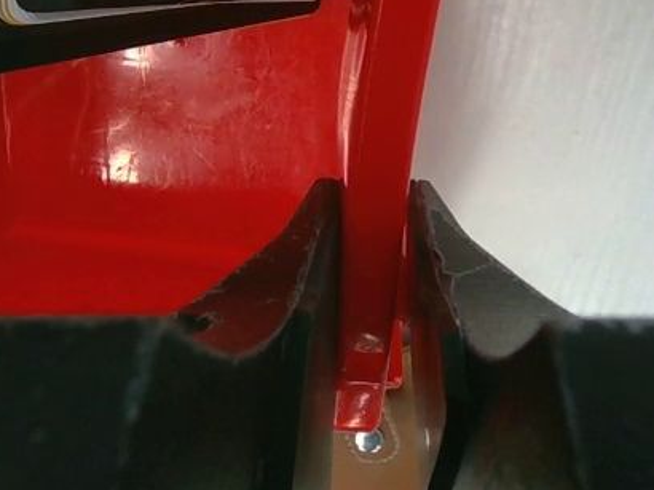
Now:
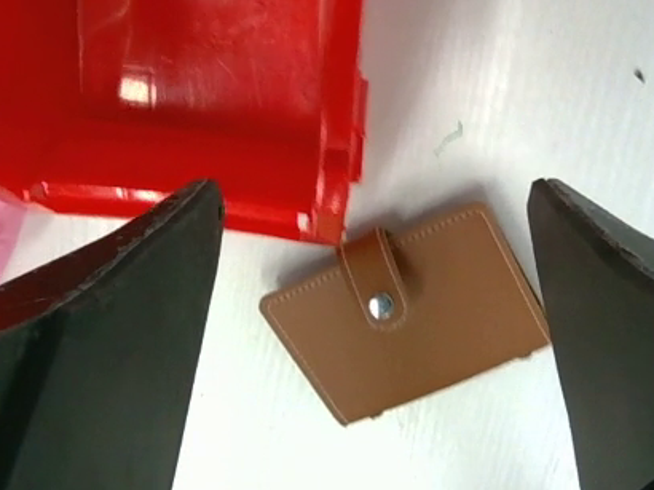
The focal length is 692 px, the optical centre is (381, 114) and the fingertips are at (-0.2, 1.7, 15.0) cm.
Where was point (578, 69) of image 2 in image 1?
[612, 171]
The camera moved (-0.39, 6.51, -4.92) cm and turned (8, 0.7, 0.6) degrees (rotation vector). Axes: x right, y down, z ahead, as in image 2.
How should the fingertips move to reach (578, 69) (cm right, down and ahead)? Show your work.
In image 1: (612, 171)
Lens distortion: small
Without the rotation = (612, 171) rotated by (-8, -0.7, -0.6) degrees = (609, 267)
Parallax in y = 267 - 69 = 198 px
Pixels from centre = 267 - 114 = 153 px
Depth = (focal length × move down - pixels from centre × move ahead) / parallax = (692 × 6.51 - 153 × (-4.92)) / 198 = (4504.92 - (-752.76)) / 198 = 5257.68 / 198 = 26.6 cm
Right of the camera = (x - centre x) × depth / focal length = (578 - 381) × 26.6 / 692 = 7.6 cm
Down from the camera = (y - centre y) × depth / focal length = (69 - 114) × 26.6 / 692 = -1.7 cm
Offset = (right, down, depth) - fingertips = (7.6, -1.7, 26.6) - (-0.2, 1.7, 15.0) = (7.8, -3.4, 11.6) cm
Between the fingers? no
